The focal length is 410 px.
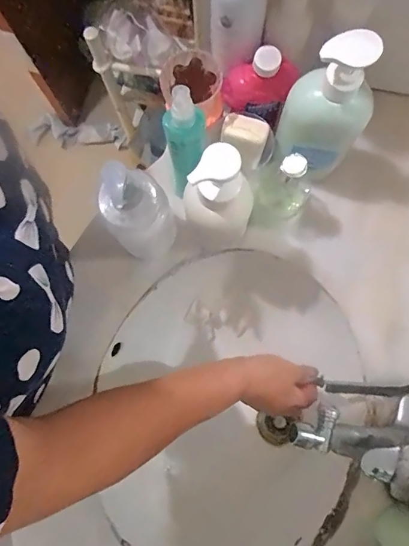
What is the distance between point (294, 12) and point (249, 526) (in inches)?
25.98

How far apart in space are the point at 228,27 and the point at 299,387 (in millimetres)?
404

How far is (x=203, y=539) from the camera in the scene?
560mm

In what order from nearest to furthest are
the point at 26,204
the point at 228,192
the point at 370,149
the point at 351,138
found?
1. the point at 26,204
2. the point at 228,192
3. the point at 351,138
4. the point at 370,149

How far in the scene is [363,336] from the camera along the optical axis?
53.8cm

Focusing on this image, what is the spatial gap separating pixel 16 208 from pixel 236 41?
29.6cm

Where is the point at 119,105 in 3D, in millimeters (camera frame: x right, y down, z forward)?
(-250, -492, 1205)

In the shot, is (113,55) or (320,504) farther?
(113,55)

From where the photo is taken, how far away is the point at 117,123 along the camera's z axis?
4.594 feet

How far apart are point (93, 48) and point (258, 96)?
2.167ft

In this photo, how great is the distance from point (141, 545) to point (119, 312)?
29.6 cm

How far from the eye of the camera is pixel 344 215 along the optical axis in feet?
1.825

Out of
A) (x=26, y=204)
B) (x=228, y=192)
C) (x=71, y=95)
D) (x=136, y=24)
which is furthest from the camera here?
(x=71, y=95)

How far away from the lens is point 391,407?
0.524 metres

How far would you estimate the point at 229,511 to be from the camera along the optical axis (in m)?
0.599

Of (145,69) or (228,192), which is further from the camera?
(145,69)

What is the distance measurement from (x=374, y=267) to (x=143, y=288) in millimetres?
312

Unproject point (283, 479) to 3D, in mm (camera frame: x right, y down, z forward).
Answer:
(124, 322, 638)

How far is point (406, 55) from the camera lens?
1.721 ft

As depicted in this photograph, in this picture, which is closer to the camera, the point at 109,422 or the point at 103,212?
the point at 109,422

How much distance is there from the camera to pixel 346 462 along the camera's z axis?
635 mm

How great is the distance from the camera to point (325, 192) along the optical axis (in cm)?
55.6

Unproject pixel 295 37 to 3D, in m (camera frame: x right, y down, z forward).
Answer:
(0.102, -0.265, 0.461)
